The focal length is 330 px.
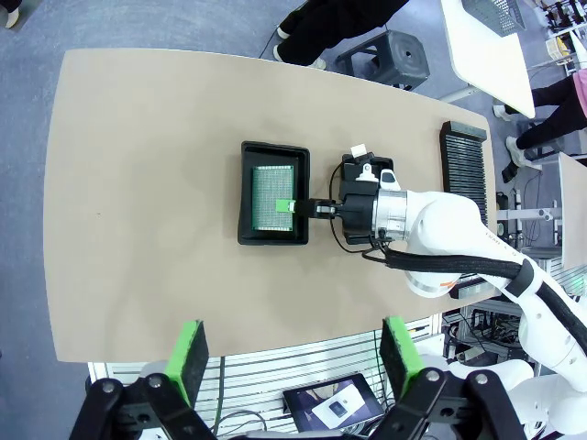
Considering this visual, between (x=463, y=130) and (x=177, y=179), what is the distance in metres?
0.746

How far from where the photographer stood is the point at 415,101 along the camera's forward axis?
31.44 inches

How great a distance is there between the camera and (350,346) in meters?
0.870

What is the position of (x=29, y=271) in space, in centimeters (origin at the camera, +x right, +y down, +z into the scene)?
(-115.9, 20.8, 110.6)

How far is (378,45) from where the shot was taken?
57.33 inches

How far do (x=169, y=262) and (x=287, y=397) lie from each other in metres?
0.481

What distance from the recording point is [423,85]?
201.2cm

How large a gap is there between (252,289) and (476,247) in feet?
1.334

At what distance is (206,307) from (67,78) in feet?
1.701

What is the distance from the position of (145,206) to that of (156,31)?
4.108ft

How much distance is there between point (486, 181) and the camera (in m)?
0.910

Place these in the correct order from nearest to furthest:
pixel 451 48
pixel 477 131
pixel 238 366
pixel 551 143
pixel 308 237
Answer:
pixel 308 237 → pixel 238 366 → pixel 477 131 → pixel 451 48 → pixel 551 143

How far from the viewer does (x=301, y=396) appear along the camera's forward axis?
2.571ft

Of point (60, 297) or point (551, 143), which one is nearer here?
point (60, 297)

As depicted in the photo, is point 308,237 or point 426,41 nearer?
point 308,237

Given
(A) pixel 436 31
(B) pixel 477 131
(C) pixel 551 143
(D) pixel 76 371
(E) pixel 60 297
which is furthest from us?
(C) pixel 551 143

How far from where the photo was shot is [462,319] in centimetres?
193.7

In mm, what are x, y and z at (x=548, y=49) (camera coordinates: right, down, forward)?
(3792, -2597, 3327)

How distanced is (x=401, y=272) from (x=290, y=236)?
1.010 feet

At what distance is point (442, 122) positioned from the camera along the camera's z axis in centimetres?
84.0

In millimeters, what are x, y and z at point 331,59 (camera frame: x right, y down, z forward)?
(214, -945, 1721)

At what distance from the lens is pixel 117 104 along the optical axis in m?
0.520

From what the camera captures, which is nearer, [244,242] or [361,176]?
[361,176]
